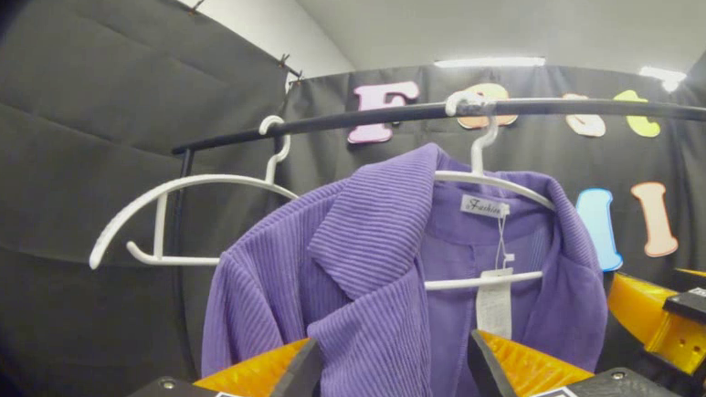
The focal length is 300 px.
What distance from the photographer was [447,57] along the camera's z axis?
2.690m

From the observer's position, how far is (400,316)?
0.618 feet

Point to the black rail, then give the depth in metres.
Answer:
(577, 106), 0.246 metres

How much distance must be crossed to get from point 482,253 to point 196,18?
65.40 inches

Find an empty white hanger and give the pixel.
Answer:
[184,208]

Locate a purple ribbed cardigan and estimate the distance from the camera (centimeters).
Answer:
[367,259], 20.5 centimeters

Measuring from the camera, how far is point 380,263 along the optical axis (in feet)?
0.659

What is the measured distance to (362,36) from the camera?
8.541 feet

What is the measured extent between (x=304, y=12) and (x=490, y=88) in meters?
1.959

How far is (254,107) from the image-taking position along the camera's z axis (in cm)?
145.2

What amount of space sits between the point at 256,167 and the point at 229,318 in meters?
1.319

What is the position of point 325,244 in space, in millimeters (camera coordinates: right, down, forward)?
(-22, 40, 225)

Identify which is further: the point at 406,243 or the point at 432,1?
the point at 432,1

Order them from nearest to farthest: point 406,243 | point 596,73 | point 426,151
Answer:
point 406,243 < point 426,151 < point 596,73

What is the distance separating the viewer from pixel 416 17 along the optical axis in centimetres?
219.2

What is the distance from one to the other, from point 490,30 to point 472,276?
112.67 inches

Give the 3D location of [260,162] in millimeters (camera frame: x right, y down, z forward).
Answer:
(-486, -207, 1467)

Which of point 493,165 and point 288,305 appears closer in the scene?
point 288,305

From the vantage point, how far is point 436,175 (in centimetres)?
26.3

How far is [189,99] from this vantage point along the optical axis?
109.3 cm
